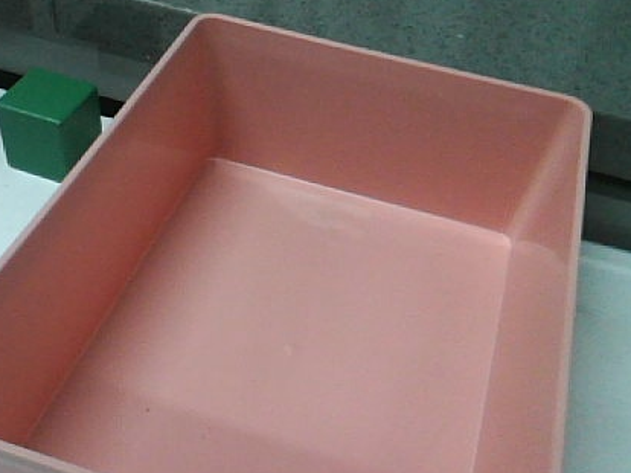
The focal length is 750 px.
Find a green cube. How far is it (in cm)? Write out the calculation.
Pixel: (49, 118)
Endpoints: (31, 171), (60, 75)
Size in pixels = √((60 - 31)² + (171 - 75)²) = 100 px
Physical size ≈ 6.6 cm
Distance from the camera = focal length × physical size / size in pixels = 750 × 6.6 / 100 = 49.5 cm
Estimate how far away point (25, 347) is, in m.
0.355
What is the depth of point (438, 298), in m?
0.464
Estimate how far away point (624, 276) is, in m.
0.493
